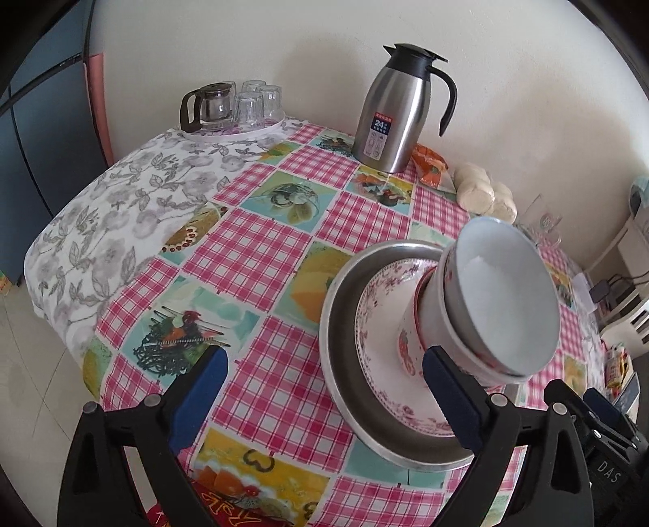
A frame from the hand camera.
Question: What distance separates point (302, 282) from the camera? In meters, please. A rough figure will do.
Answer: about 0.28 m

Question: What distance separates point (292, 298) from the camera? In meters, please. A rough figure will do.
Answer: about 0.27 m

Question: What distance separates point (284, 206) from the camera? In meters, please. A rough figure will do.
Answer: about 0.35 m

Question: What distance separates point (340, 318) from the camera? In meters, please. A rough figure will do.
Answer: about 0.20 m

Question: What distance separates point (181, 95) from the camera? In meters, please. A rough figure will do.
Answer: about 0.60 m

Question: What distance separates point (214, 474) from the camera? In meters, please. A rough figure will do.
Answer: about 0.15 m

